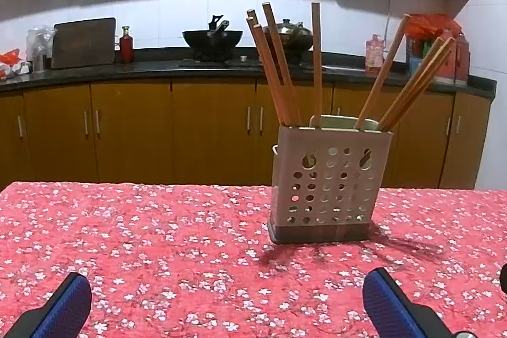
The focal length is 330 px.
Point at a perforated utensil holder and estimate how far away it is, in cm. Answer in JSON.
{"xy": [327, 173], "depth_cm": 35.7}
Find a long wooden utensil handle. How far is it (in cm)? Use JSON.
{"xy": [274, 39], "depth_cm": 26.7}
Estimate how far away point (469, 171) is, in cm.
171.0
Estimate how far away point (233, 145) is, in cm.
153.8
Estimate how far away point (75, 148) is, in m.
1.473
